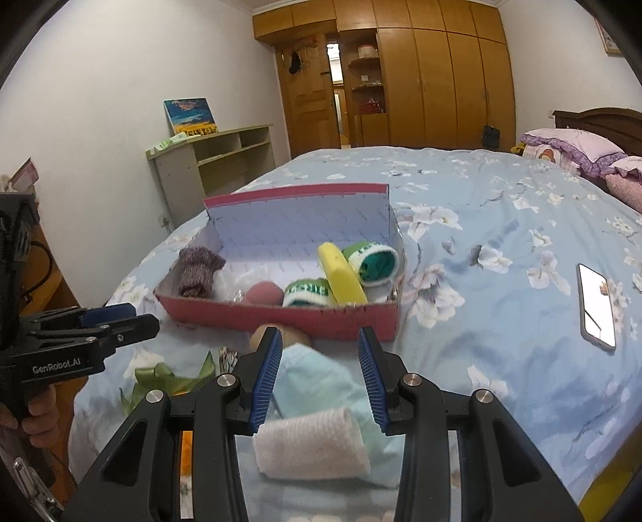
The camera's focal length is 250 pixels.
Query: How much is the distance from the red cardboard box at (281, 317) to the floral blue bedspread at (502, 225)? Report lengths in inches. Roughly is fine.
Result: I'd say 16 inches.
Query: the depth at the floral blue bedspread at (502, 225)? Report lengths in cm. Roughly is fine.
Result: 35 centimeters, roughly.
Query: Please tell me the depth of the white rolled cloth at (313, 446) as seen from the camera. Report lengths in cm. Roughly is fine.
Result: It's roughly 12 centimeters from the lens.
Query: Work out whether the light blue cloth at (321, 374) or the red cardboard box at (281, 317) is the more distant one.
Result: Looks like the red cardboard box.
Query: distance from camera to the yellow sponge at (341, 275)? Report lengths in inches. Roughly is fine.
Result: Roughly 8 inches.
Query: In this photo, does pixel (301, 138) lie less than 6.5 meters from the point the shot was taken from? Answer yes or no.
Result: yes
